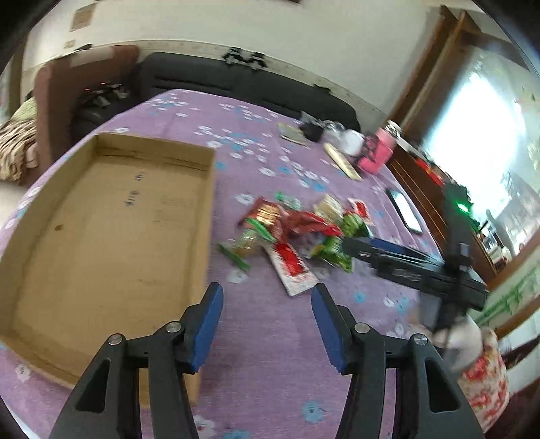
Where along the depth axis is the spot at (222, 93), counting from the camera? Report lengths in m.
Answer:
Roughly 1.195 meters.
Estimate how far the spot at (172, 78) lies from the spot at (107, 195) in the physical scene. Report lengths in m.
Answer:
1.450 meters or so.
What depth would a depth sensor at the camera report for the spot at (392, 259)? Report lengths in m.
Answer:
Approximately 0.154 meters.
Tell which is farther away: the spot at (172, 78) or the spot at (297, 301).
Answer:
My answer is the spot at (172, 78).
